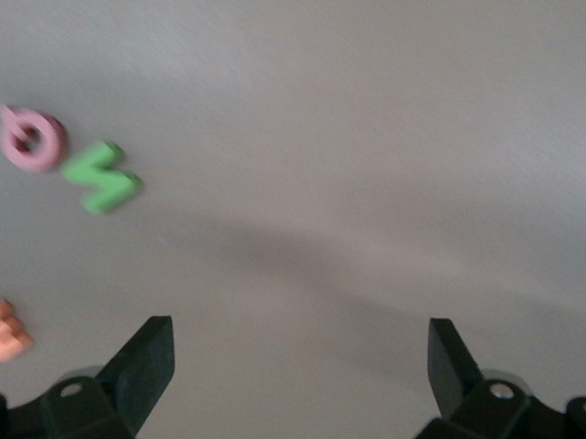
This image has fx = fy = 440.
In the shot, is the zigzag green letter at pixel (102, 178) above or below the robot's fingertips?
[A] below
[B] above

[B]

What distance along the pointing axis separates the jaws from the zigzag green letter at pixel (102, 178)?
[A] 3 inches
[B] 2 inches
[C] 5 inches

[A]

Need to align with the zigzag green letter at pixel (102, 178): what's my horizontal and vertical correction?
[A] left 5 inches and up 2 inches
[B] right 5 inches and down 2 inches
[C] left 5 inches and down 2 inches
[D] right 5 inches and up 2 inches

[A]

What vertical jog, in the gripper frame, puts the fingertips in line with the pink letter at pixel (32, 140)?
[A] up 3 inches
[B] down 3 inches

[A]

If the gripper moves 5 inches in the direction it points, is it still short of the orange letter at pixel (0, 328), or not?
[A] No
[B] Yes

[A]

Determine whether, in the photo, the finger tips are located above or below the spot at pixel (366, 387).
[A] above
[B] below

[A]

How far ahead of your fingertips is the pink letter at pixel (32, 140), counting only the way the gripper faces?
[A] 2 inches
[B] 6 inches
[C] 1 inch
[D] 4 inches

[D]

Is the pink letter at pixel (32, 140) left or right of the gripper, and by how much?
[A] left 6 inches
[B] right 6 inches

[A]

